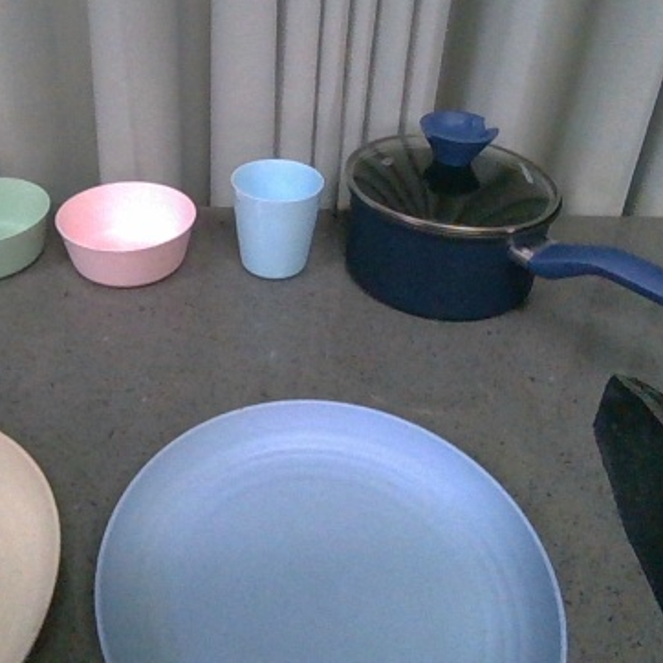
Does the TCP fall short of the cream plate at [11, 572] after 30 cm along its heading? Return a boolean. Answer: false
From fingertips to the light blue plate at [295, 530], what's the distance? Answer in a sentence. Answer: Measured from the fingertips, the light blue plate at [295, 530] is 33.1 cm away.
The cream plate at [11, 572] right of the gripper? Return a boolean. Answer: false
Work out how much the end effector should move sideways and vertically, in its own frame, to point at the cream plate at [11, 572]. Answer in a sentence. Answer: To center the cream plate at [11, 572] on the tool axis, the gripper moves 11.8 cm left and 26.0 cm down.
